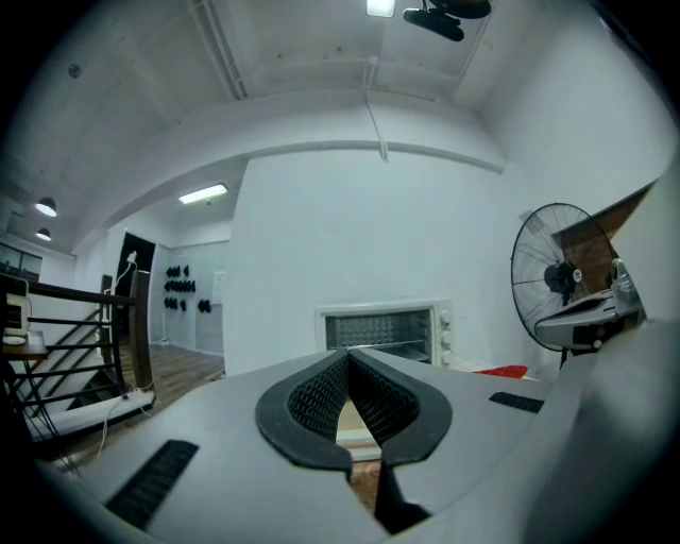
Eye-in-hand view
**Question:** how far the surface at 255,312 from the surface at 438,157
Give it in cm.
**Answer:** ~168.3 cm

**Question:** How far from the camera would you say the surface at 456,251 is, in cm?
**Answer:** ~85.7 cm

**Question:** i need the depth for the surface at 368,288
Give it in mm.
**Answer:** ~810 mm

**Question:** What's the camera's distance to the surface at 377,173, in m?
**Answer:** ~0.960 m

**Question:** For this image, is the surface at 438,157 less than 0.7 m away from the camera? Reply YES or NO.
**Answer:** NO

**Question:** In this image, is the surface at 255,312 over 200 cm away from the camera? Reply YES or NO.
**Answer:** NO

